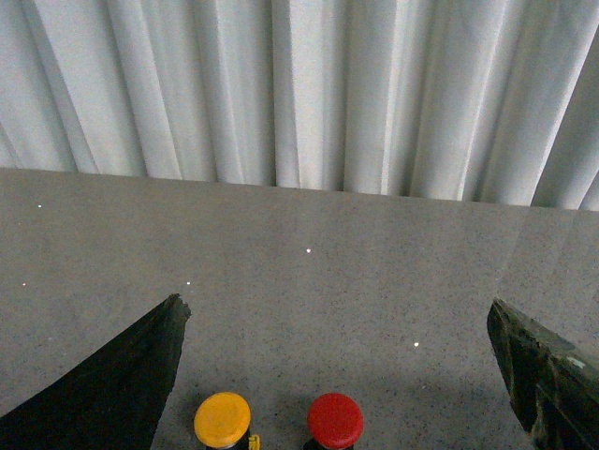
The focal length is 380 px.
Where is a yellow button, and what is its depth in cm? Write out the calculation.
Pixel: (222, 419)
Edge pixels: (194, 420), (250, 420)
Size in the image = 250 - 194 = 56 px
Actual size ≈ 3.7 cm
Depth = focal length * actual size / size in the image = 380 * 3.7 / 56 = 25.1 cm
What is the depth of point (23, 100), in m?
0.69
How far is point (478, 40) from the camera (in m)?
0.51
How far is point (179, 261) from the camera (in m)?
0.52
